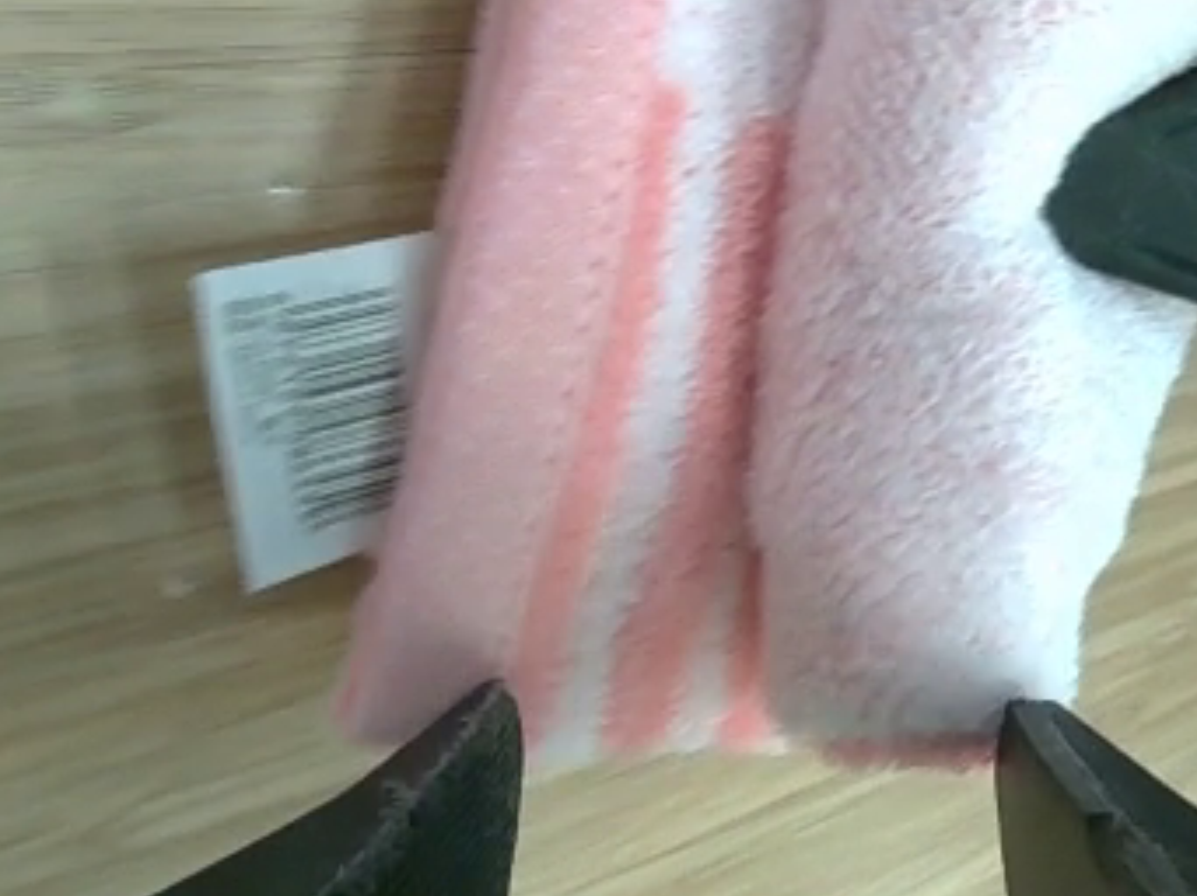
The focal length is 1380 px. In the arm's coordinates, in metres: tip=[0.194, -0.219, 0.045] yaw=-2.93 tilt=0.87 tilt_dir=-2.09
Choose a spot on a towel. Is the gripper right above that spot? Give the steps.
Towel: at (778, 453)
Going straight down, the gripper lands at: (668, 668)
Gap right in the image ≈ 0.008 m
Gap up in the image ≈ 0.027 m
Image right, in the arm's axes = (cos(yaw), sin(yaw)) = (cos(-2.93), sin(-2.93)) = (-0.978, -0.210)
Image up, in the arm's axes = (-sin(yaw), cos(yaw)) = (0.210, -0.978)
Move = gap right × image right + gap up × image up = 0.008 × (-0.978, -0.210) + 0.027 × (0.210, -0.978) = (-0.002, -0.028) m
Goal = tip + move = (0.194, -0.219) + (-0.002, -0.028) = (0.192, -0.247) m
Length of the move = √((-0.002)² + (-0.028)²) = 0.028 m
Lined up (within 0.02 m)? 0.028 ≥ 0.02, so no
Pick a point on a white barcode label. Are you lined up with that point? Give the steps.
White barcode label: at (302, 334)
Going straight down, the gripper lands at: (668, 668)
Gap right in the image ≈ -0.034 m
Gap up in the image ≈ 0.041 m
Image right, in the arm's axes = (cos(yaw), sin(yaw)) = (cos(-2.93), sin(-2.93)) = (-0.978, -0.210)
Image up, in the arm's axes = (-sin(yaw), cos(yaw)) = (0.210, -0.978)
Move = gap right × image right + gap up × image up = -0.034 × (-0.978, -0.210) + 0.041 × (0.210, -0.978) = (0.042, -0.033) m
Goal = tip + move = (0.194, -0.219) + (0.042, -0.033) = (0.236, -0.252) m
Length of the move = √(0.042² + (-0.033)²) = 0.053 m
Lined up (within 0.02 m)? 0.053 ≥ 0.02, so no
